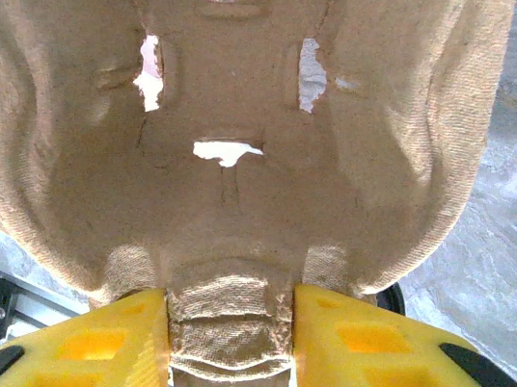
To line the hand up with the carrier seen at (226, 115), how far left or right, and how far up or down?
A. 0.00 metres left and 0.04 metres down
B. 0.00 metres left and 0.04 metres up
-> B
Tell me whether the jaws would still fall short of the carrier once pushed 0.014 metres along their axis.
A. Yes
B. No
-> A
